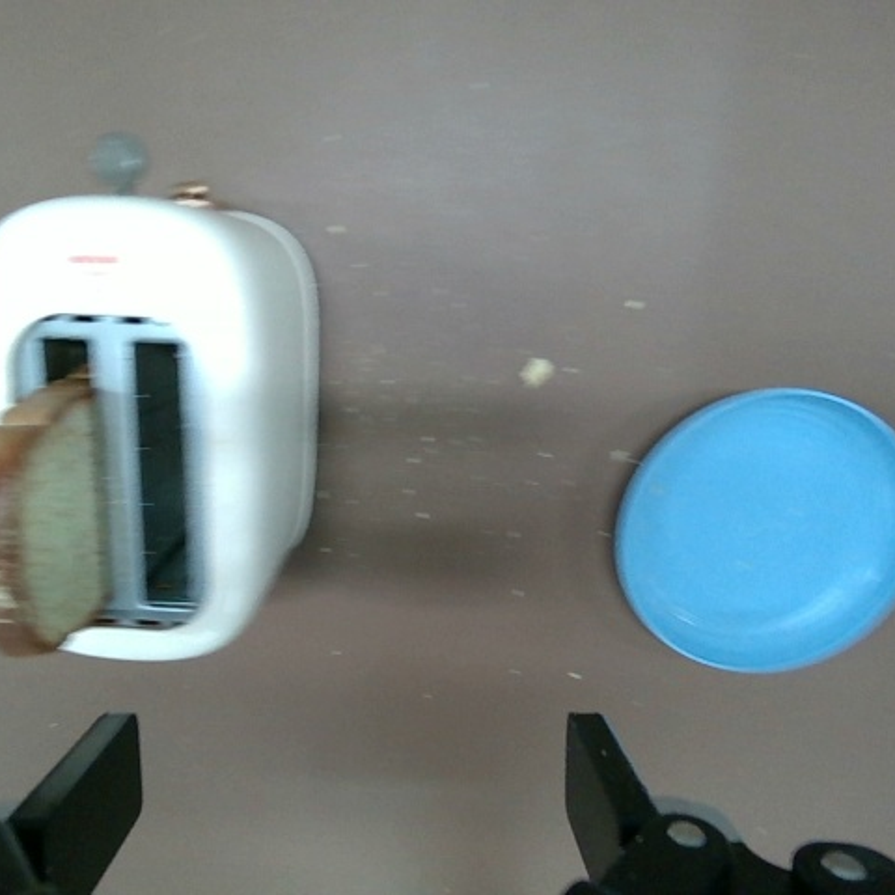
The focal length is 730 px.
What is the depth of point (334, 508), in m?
0.506
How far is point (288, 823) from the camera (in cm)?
57.2
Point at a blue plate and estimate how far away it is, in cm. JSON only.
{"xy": [774, 517], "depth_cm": 49.3}
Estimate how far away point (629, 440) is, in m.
0.488
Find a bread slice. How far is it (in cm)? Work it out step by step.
Location: (32, 495)
Edge pixels: (26, 399), (40, 652)
Size in the image = sqrt((40 - 26)^2 + (652 - 399)^2) = 253 px
Real size: about 10.3 cm
Distance from the camera = focal length * real size / size in the image = 730 * 10.3 / 253 = 29.7 cm
